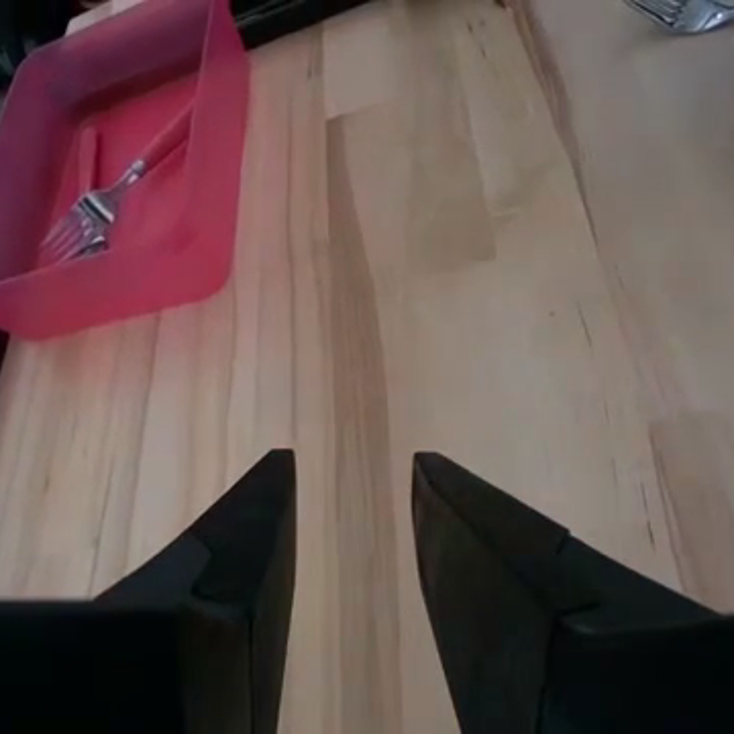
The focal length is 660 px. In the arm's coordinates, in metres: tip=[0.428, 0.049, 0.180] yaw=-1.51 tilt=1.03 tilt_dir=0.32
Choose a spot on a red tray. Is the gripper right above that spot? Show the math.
Red tray: pixel (3, 296)
Where the gripper would land: (539, 688)
Gap right in the image: about -0.263 m
Gap up in the image: about 0.228 m
Image right, in the arm's axes = (cos(yaw), sin(yaw)) = (cos(-1.51), sin(-1.51)) = (0.061, -0.998)
Image up, in the arm's axes = (-sin(yaw), cos(yaw)) = (0.998, 0.061)
Move = gap right * image right + gap up * image up = -0.263 * (0.061, -0.998) + 0.228 * (0.998, 0.061) = (0.212, 0.276) m
Goal = tip + move = (0.428, 0.049) + (0.212, 0.276) = (0.640, 0.325) m
Distance to move = sqrt(0.212^2 + 0.276^2) = 0.348 m
Lined up (within 0.02 m)? 0.348 >= 0.02, so no
